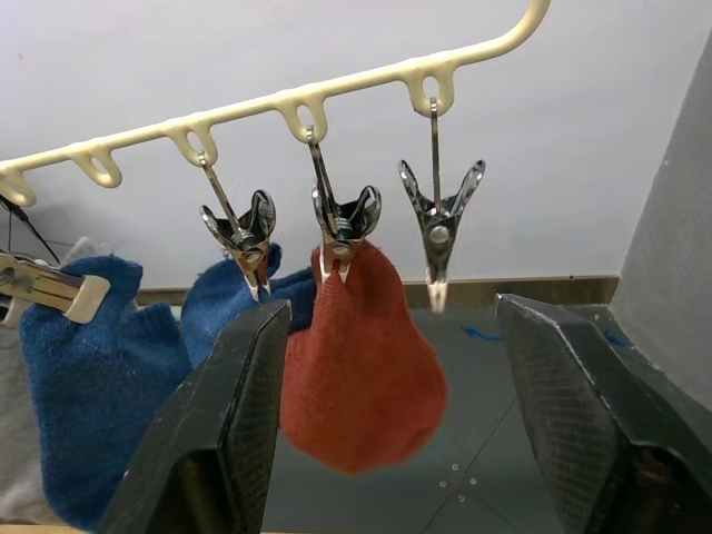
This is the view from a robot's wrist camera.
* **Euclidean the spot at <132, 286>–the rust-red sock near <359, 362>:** 12.9 cm
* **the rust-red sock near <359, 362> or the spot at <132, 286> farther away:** the spot at <132, 286>
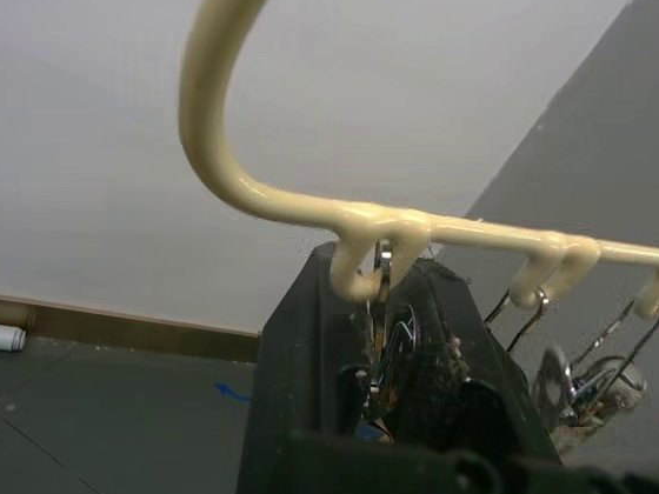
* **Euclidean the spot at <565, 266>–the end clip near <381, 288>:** 4.3 cm
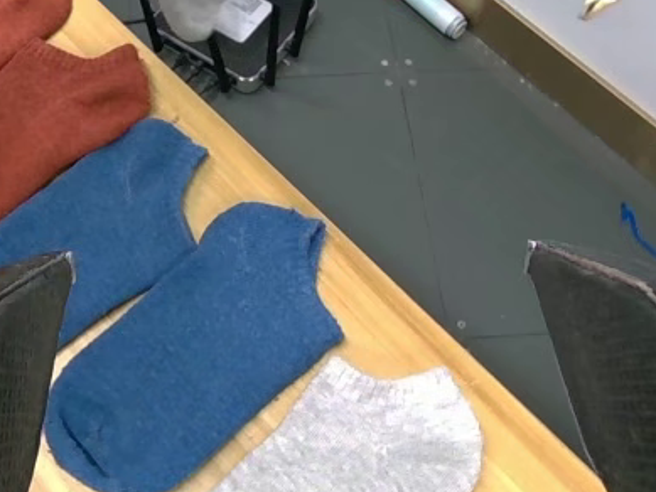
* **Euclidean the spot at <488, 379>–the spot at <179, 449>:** 16.4 cm
